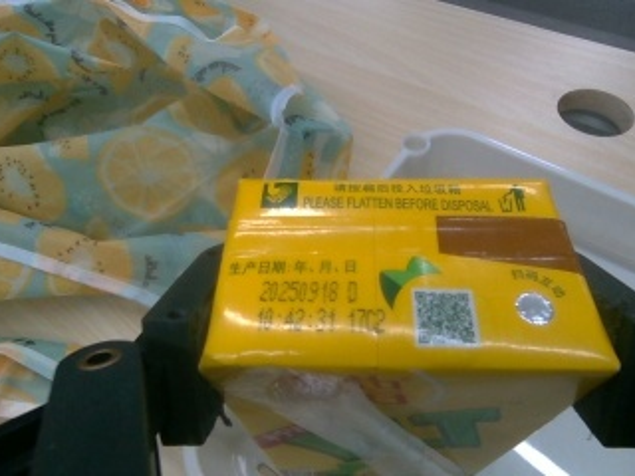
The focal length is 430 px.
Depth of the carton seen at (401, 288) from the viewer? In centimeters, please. The depth is 7.1cm.
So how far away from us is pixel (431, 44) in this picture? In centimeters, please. Around 35.2cm.
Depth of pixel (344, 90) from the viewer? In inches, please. I'd estimate 13.0in.
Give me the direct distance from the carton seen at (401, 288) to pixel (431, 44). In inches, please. Estimated: 13.3in.
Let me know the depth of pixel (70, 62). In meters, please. Around 0.269m.
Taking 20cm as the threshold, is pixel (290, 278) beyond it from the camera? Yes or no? no
